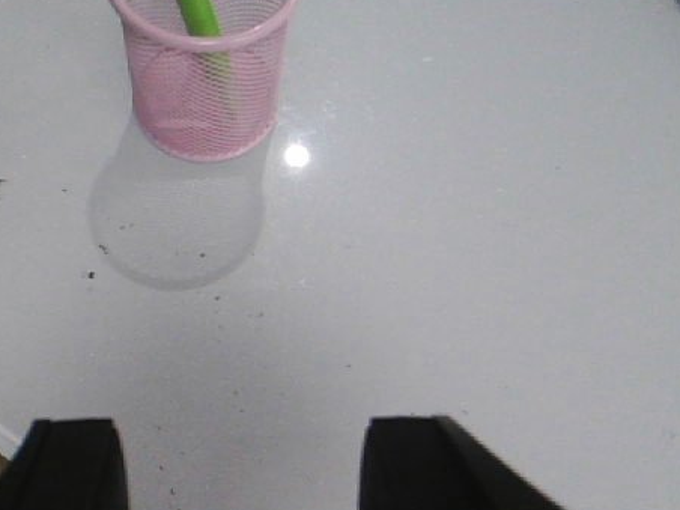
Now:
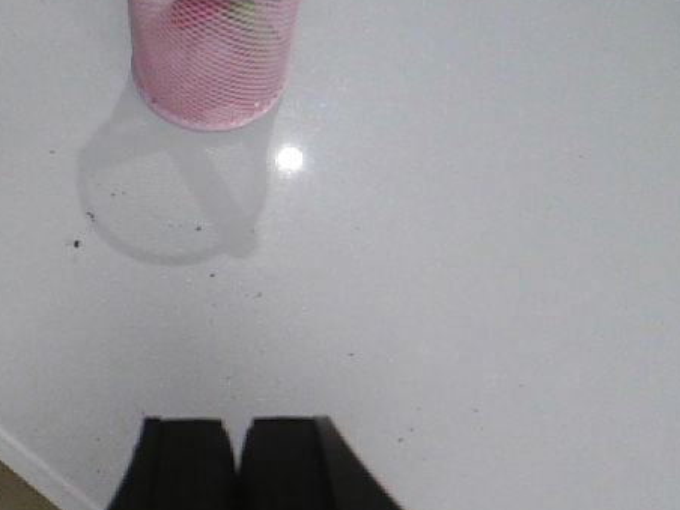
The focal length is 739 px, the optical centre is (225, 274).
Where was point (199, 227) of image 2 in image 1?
[203, 254]
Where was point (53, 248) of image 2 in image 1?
[70, 281]
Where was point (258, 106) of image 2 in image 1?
[251, 136]
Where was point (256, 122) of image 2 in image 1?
[251, 151]
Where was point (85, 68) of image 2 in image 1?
[90, 109]
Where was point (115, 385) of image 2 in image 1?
[132, 405]
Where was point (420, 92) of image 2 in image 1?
[404, 114]
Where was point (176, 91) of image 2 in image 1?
[175, 129]
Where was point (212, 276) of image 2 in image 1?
[217, 298]
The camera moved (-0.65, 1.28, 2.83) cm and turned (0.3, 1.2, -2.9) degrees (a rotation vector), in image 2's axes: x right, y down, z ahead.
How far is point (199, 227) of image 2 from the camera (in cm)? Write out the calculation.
Same point in image 1: (203, 254)
Lens distortion: small
Corrected for the turn = (203, 254) rotated by (-0.3, -1.2, 2.9) degrees = (188, 256)
Shift in y = 256 - 227 = 29 px
Pixels from centre = 256 - 274 = -18 px
Depth = (focal length * move down - pixels from centre * move ahead) / shift = (739 * 1.28 - (-18) * 2.83) / 29 = (945.92 - (-50.94)) / 29 = 996.86 / 29 = 34.4 cm
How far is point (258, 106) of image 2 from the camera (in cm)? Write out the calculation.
Same point in image 1: (251, 136)
Lens distortion: small
Corrected for the turn = (251, 136) rotated by (-0.3, -1.2, 2.9) degrees = (242, 141)
Shift in y = 141 - 106 = 35 px
Pixels from centre = 141 - 274 = -133 px
Depth = (focal length * move down - pixels from centre * move ahead) / shift = (739 * 1.28 - (-133) * 2.83) / 35 = (945.92 - (-376.39)) / 35 = 1322.31 / 35 = 37.8 cm
